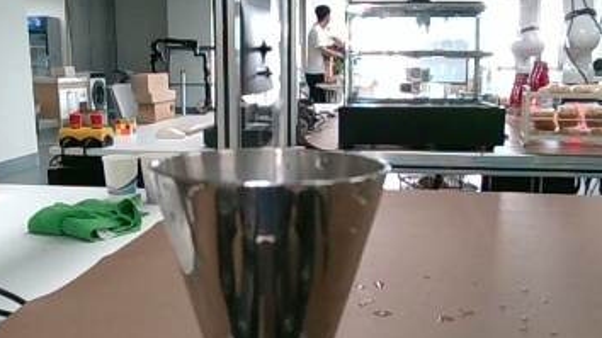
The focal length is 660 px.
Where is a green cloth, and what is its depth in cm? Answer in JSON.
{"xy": [94, 218], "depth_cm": 100.3}
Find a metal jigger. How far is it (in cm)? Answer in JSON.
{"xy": [267, 225], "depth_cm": 11.4}
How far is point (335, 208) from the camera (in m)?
0.118
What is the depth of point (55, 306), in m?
0.675
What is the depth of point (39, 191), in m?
1.329
